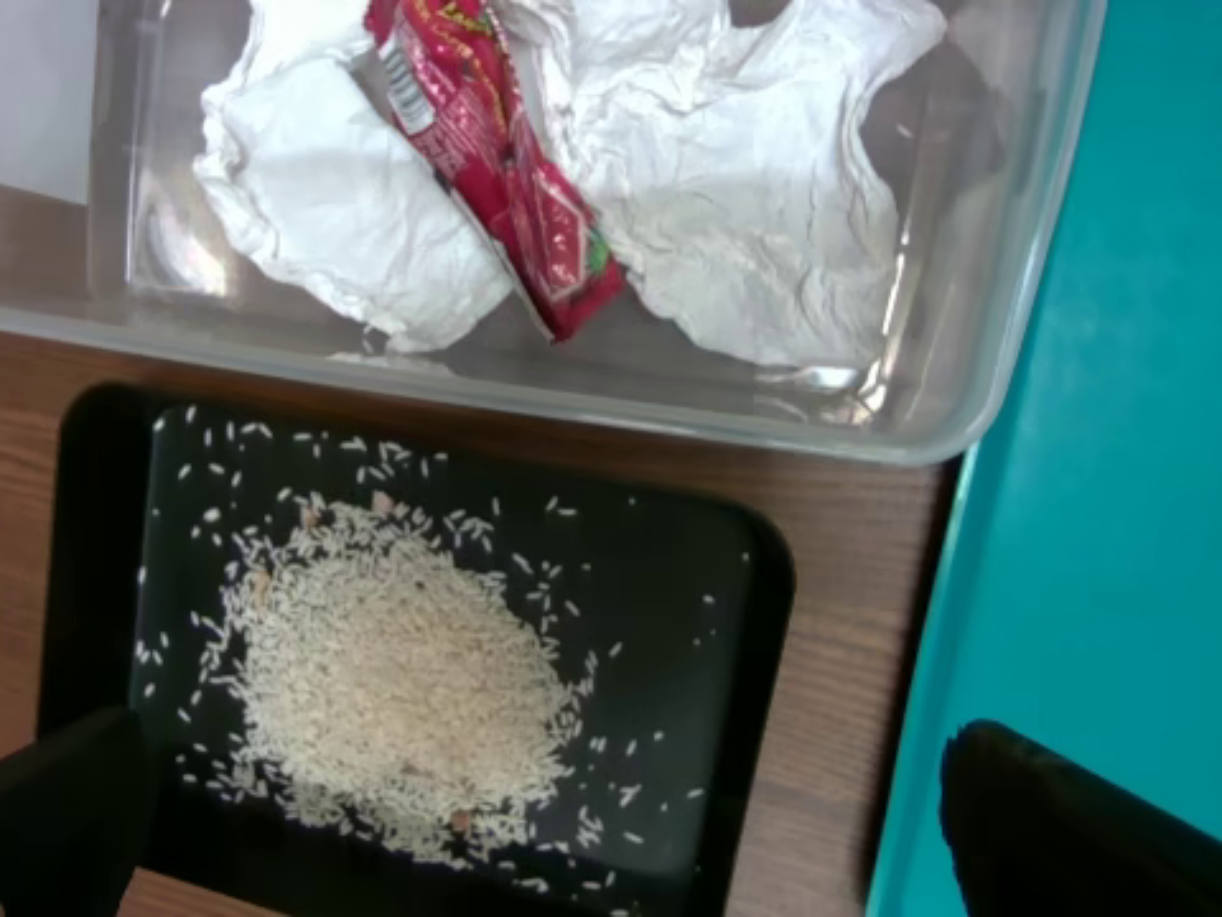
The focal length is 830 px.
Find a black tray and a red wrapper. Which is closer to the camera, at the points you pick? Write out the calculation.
Black tray: pixel (688, 683), depth ≈ 30.6 cm
Red wrapper: pixel (540, 207), depth ≈ 26.6 cm
Depths: 26.6 < 30.6
Closer to the camera: red wrapper
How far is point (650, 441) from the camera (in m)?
0.302
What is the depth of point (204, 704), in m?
0.349
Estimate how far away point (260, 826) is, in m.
0.350
